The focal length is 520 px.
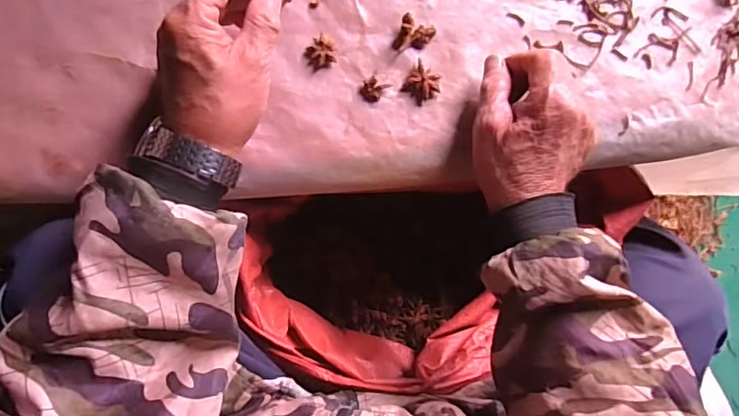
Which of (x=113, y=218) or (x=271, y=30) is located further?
(x=271, y=30)

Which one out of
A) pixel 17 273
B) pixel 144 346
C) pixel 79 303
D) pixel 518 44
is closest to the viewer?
pixel 79 303

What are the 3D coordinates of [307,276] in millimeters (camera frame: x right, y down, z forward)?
(-75, 82, 621)

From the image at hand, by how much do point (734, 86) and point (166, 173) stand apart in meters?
0.481

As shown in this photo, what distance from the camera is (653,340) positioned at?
0.352m

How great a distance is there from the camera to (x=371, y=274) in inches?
23.98

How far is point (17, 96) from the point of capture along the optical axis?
14.67 inches

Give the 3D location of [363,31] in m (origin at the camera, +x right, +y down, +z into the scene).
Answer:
(-0.005, -0.142, 0.426)

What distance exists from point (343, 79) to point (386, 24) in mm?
58

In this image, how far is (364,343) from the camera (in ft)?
1.828

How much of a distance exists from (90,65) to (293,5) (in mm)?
160

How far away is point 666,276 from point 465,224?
21.9 centimetres

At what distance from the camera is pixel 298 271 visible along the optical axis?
620mm

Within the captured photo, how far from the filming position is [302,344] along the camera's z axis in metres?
0.500

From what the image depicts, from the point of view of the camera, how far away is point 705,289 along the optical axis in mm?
497

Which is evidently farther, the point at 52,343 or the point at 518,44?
the point at 518,44

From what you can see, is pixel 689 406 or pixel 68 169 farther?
pixel 68 169

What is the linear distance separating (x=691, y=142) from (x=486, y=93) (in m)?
0.207

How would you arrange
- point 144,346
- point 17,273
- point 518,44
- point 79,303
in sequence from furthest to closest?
1. point 518,44
2. point 17,273
3. point 144,346
4. point 79,303

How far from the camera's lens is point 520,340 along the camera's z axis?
390 millimetres

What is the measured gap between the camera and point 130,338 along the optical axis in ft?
1.040

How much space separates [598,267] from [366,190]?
18.0 cm

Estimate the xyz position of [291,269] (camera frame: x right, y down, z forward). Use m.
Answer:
(-0.094, 0.073, 0.619)
